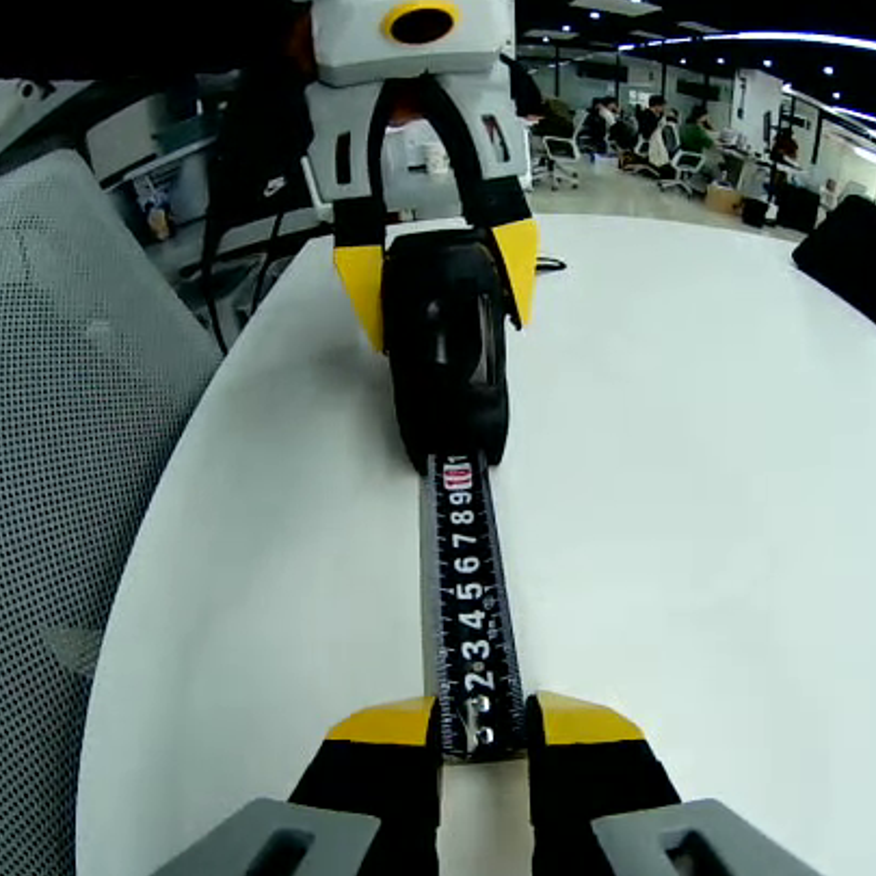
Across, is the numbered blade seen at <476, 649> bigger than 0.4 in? Yes.
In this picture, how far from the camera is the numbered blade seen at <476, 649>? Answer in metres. 0.126 m.
